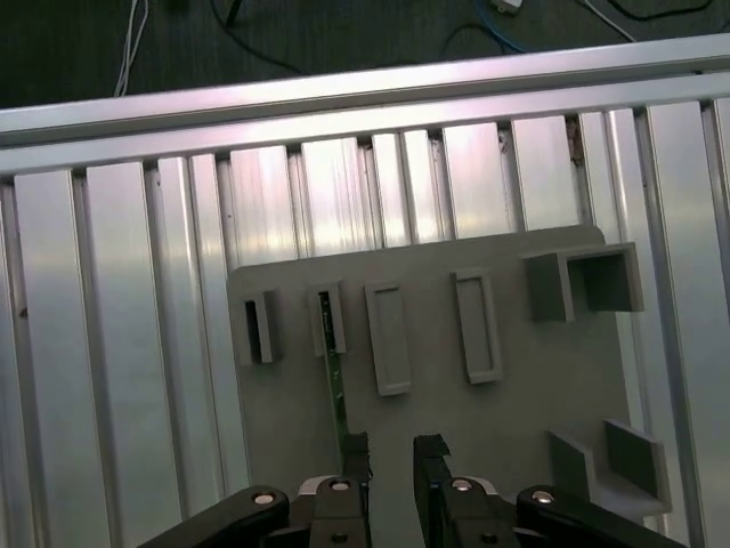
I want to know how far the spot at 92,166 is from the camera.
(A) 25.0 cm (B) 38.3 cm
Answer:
(A) 25.0 cm
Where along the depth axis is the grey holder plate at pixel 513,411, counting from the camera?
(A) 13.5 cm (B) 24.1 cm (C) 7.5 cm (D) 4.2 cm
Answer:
(B) 24.1 cm
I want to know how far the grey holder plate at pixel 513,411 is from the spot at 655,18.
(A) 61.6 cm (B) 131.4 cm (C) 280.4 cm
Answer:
(B) 131.4 cm
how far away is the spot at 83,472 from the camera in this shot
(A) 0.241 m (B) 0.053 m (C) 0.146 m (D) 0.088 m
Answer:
(A) 0.241 m
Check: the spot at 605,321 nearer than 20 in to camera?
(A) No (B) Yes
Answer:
(B) Yes
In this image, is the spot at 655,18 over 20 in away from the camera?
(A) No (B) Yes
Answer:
(B) Yes
